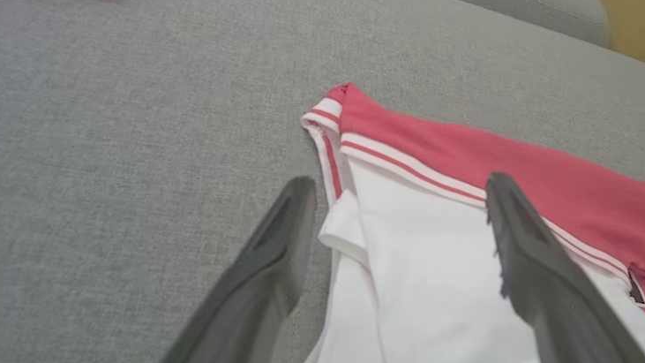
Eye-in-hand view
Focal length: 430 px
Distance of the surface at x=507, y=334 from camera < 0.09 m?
No
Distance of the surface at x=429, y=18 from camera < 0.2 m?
No
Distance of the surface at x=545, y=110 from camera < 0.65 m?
Yes
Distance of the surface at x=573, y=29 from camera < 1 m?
Yes
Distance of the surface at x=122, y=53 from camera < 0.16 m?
No
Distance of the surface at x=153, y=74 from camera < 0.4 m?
Yes
